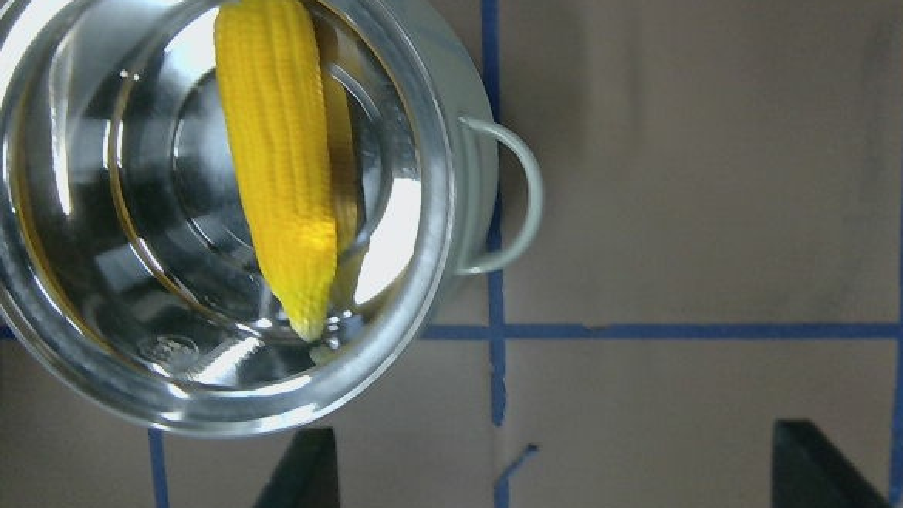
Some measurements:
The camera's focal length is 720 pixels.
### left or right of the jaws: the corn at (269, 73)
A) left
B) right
A

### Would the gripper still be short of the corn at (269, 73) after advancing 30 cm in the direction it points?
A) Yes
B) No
B

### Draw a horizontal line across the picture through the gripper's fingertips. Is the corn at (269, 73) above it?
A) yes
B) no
A

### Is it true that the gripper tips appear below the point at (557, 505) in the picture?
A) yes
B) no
B

